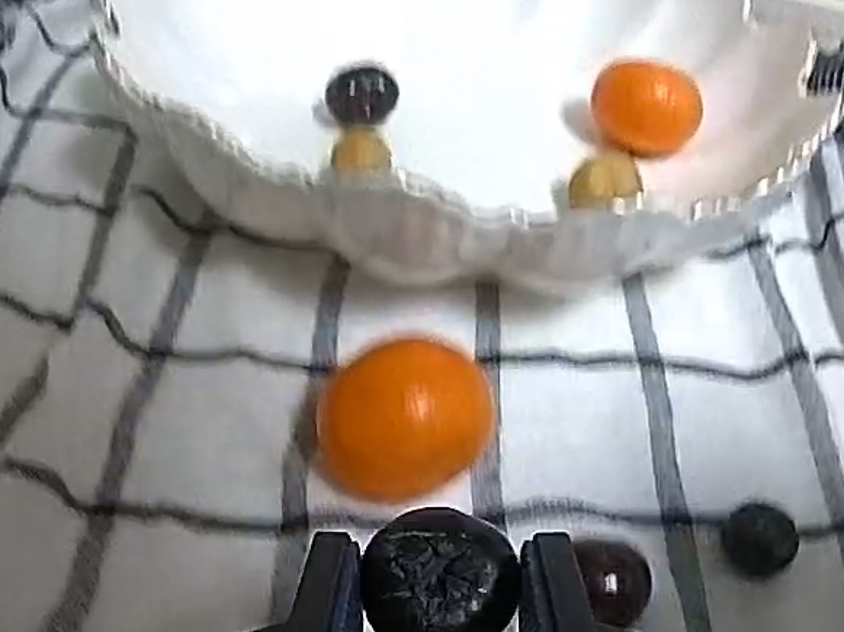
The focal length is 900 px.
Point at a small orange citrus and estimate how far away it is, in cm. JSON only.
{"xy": [404, 416], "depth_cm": 21.4}
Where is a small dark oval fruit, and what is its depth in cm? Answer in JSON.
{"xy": [436, 573], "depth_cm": 11.6}
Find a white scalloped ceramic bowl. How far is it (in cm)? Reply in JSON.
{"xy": [493, 15], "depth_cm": 42.2}
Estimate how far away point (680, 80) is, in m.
0.34
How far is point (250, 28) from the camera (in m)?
0.37
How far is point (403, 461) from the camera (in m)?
0.21
